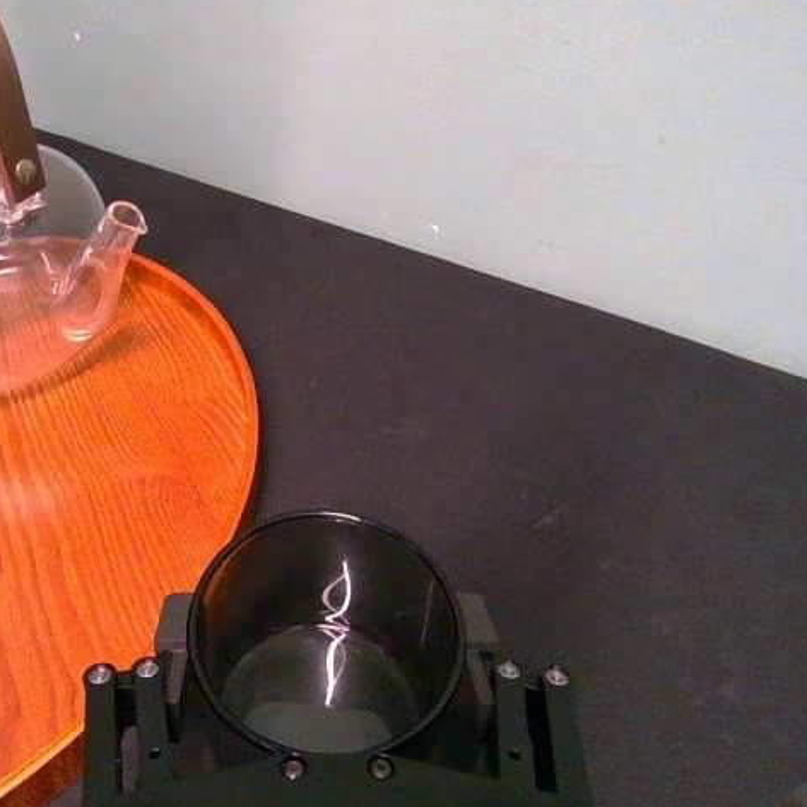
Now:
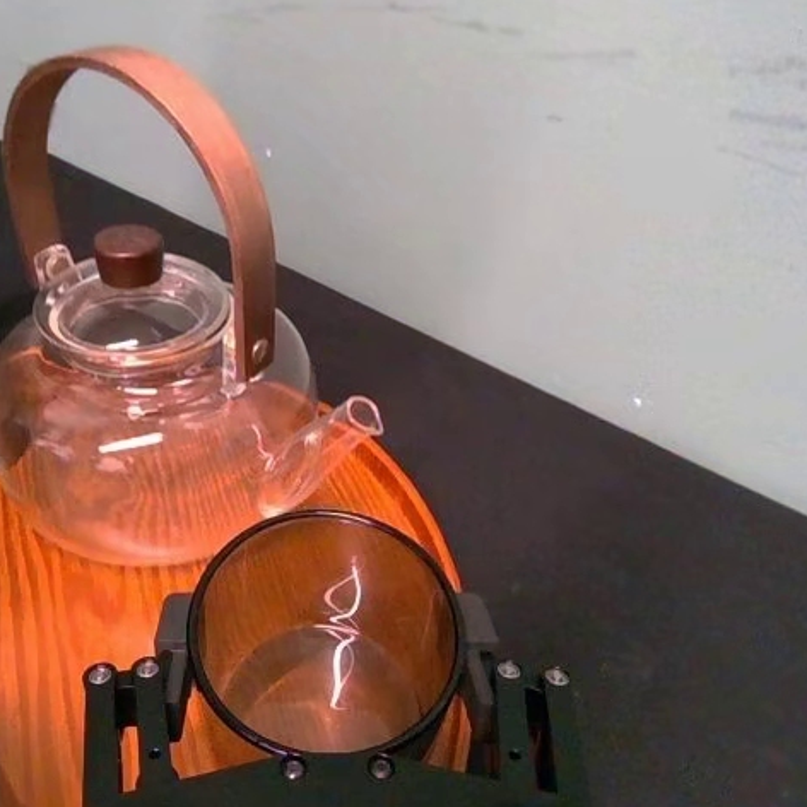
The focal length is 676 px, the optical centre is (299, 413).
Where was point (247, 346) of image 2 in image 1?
[7, 165]
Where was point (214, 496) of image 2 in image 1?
[13, 323]
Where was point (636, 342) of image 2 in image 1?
[420, 171]
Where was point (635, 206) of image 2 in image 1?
[396, 35]
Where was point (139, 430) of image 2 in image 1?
out of view
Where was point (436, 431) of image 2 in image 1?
[250, 274]
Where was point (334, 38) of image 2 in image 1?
out of view
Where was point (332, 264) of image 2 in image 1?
[153, 144]
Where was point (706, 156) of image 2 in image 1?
out of view
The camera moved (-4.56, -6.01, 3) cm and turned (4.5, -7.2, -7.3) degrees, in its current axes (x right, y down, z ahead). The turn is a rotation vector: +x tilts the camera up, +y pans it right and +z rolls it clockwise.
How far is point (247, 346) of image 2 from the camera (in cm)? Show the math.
In image 1: (7, 165)
Lens distortion: small
Corrected for the turn = (7, 165) rotated by (-4.5, 7.2, 7.3) degrees = (137, 205)
Disparity in y = 205 - 346 = -141 px
Pixels from centre = 205 - 413 = -208 px
Depth = (focal length * move down - pixels from centre * move ahead) / disparity = (676 * (-6.01) - (-208) * 3) / (-141) = (-4062.76 - (-624)) / (-141) = -3438.76 / (-141) = 24.4 cm
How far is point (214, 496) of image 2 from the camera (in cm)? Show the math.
In image 1: (13, 323)
Lens distortion: small
Corrected for the turn = (13, 323) rotated by (-4.5, 7.2, 7.3) degrees = (120, 351)
Disparity in y = 351 - 496 = -145 px
Pixels from centre = 351 - 413 = -62 px
Depth = (focal length * move down - pixels from centre * move ahead) / disparity = (676 * (-6.01) - (-62) * 3) / (-145) = (-4062.76 - (-186)) / (-145) = -3876.76 / (-145) = 26.7 cm
